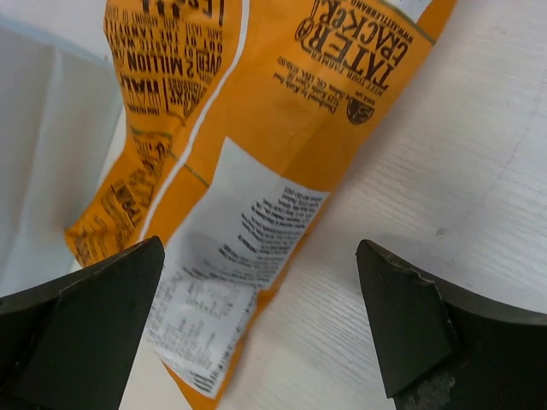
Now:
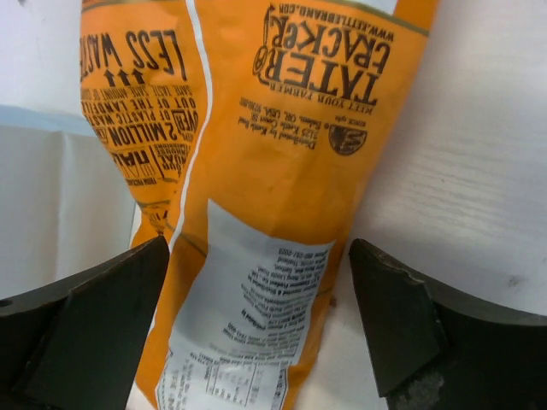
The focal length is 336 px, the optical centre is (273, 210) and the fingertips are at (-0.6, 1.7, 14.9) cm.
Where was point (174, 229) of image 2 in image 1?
[178, 159]
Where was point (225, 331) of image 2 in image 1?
[220, 250]
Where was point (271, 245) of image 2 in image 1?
[279, 183]
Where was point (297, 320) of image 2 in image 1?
[281, 251]
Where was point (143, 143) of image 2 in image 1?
[158, 74]
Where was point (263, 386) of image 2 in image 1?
[237, 303]
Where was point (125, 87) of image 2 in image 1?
[158, 16]
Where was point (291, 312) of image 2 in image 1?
[279, 243]
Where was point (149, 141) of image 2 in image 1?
[164, 73]
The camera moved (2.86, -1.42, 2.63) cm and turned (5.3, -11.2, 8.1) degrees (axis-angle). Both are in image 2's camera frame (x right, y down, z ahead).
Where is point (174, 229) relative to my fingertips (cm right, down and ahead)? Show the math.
Match in image 1: (178, 159)
Lens distortion: small
With the camera's turn undone = (178, 159) rotated by (-5.3, 11.2, -8.1) degrees = (243, 200)
Shift in x = 243 - 174 = 69 px
Pixels from centre = 243 - 273 = -30 px
Depth = (focal length * move right - pixels from centre * move ahead) / shift = (336 * 2.86 - (-30) * 2.63) / 69 = (960.96 - (-78.9)) / 69 = 1039.86 / 69 = 15.1 cm
Right of the camera = (x - centre x) * depth / focal length = (174 - 273) * 15.1 / 336 = -4.4 cm
Down from the camera = (y - centre y) * depth / focal length = (229 - 210) * 15.1 / 336 = 0.9 cm
From the fingertips = (right, down, depth) - fingertips = (-4.4, 0.9, 15.1) - (-0.6, 1.7, 14.9) = (-3.8, -0.8, 0.2) cm
Between the fingers? maybe
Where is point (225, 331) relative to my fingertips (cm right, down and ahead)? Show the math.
Match in image 1: (220, 250)
Lens distortion: small
With the camera's turn undone = (220, 250) rotated by (-5.3, 11.2, -8.1) degrees = (294, 284)
Shift in x = 294 - 225 = 69 px
Pixels from centre = 294 - 273 = 21 px
Depth = (focal length * move right - pixels from centre * move ahead) / shift = (336 * 2.86 - 21 * 2.63) / 69 = (960.96 - 55.23) / 69 = 905.73 / 69 = 13.1 cm
Right of the camera = (x - centre x) * depth / focal length = (225 - 273) * 13.1 / 336 = -1.9 cm
Down from the camera = (y - centre y) * depth / focal length = (331 - 210) * 13.1 / 336 = 4.7 cm
From the fingertips = (right, down, depth) - fingertips = (-1.9, 4.7, 13.1) - (-0.6, 1.7, 14.9) = (-1.3, 3.0, -1.8) cm
Between the fingers? maybe
